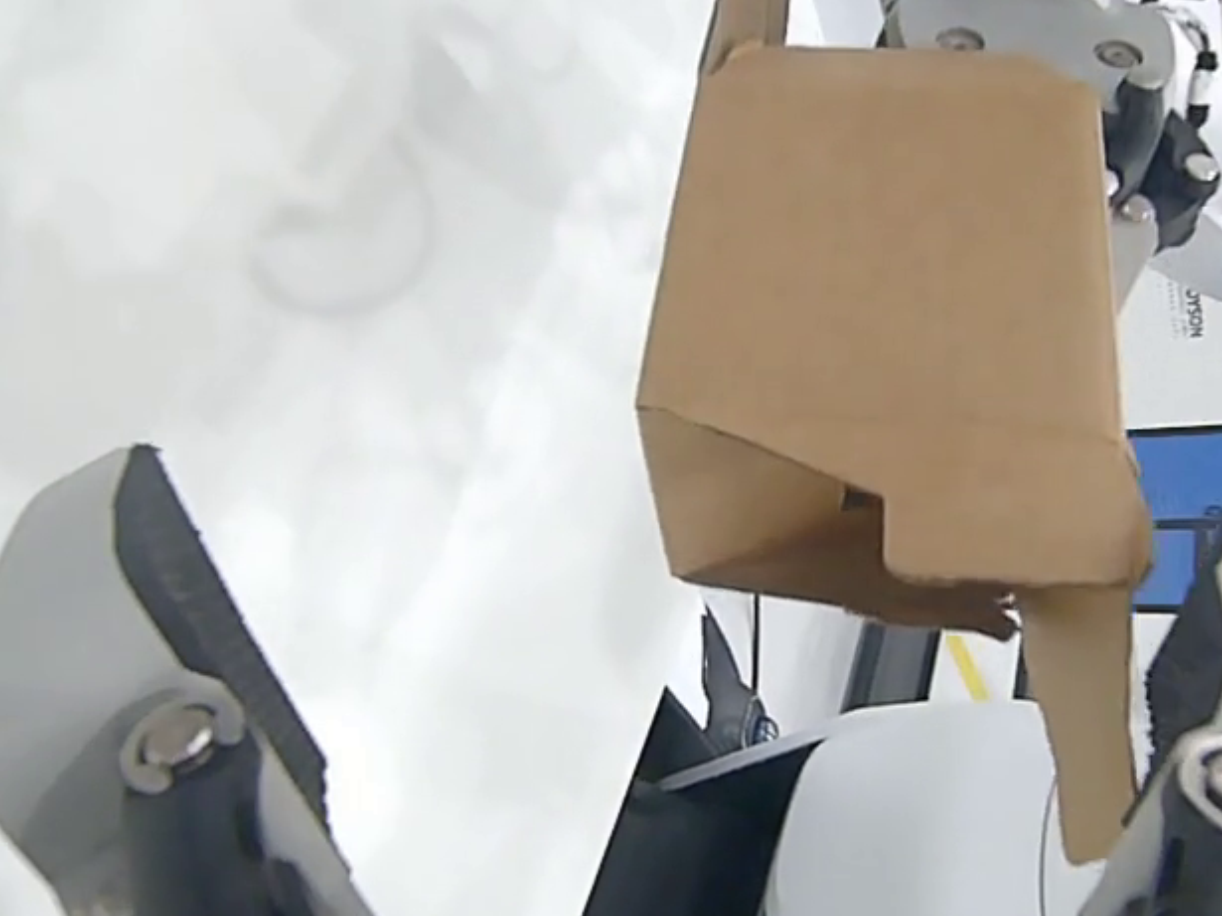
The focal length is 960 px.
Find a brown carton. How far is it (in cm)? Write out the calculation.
Position in the image: (879, 392)
Endpoints: (641, 386), (1112, 326)
Size in the image = √((1112 − 641)² + (386 − 326)²) = 475 px
Actual size ≈ 7.8 cm
Distance from the camera = focal length × actual size ÷ size in the image = 960 × 7.8 ÷ 475 = 15.8 cm
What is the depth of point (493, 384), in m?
0.371
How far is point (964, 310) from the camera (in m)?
0.158
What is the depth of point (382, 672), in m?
0.316
